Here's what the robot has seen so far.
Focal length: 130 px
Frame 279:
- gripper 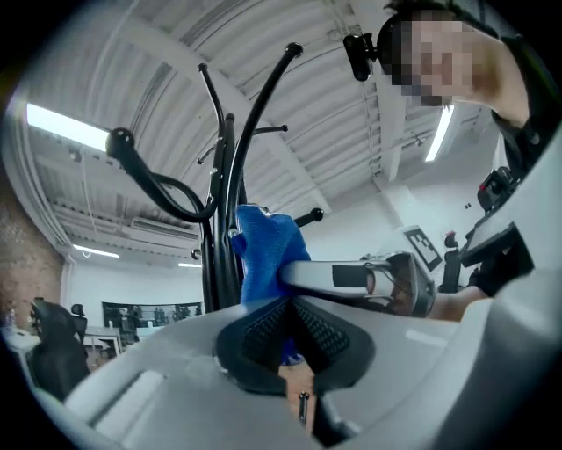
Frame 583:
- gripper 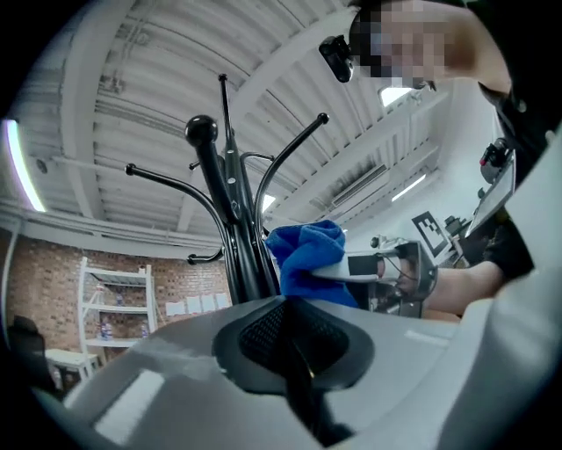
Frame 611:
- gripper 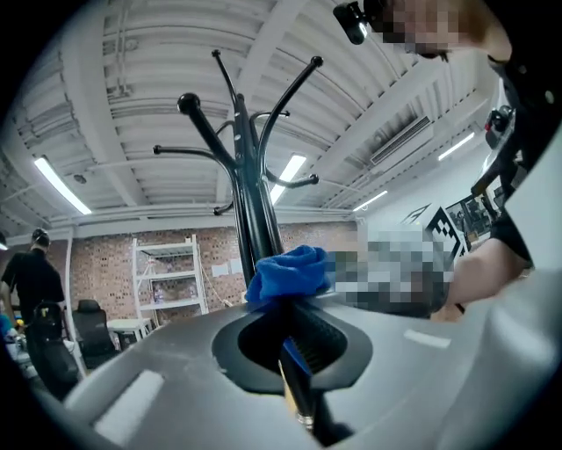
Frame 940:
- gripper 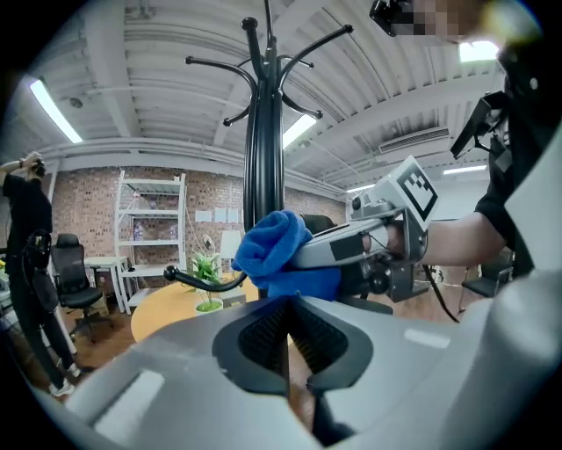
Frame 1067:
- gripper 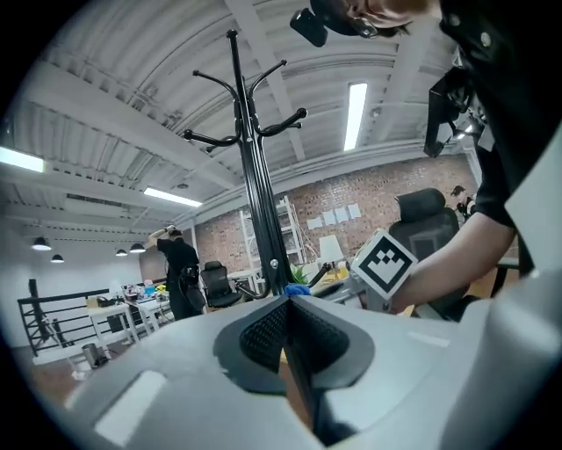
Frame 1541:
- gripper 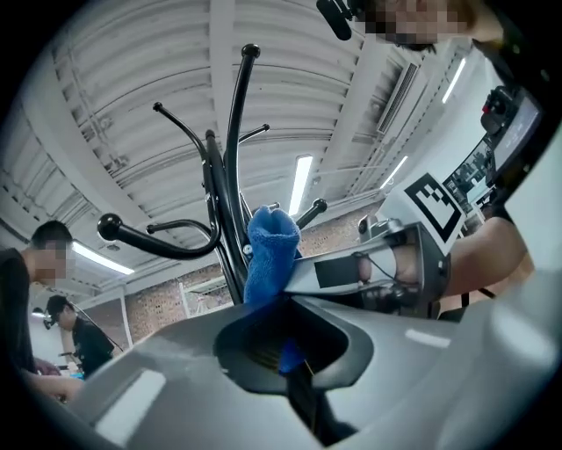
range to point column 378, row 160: 2.40m
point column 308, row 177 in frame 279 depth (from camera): 2.08m
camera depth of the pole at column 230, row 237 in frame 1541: 0.14m
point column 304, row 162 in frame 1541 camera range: 1.38m
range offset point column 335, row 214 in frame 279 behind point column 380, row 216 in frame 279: 0.54m
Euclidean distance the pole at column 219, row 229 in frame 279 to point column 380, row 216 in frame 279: 3.32m
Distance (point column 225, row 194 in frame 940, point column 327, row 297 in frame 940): 2.88m
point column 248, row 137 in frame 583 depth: 1.36m
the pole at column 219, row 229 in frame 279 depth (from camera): 0.13m
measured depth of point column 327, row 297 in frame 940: 0.14m
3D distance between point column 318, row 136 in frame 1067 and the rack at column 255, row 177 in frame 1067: 2.66m
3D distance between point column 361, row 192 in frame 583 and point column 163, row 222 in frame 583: 4.01m
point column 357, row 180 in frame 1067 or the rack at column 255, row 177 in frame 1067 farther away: point column 357, row 180 in frame 1067
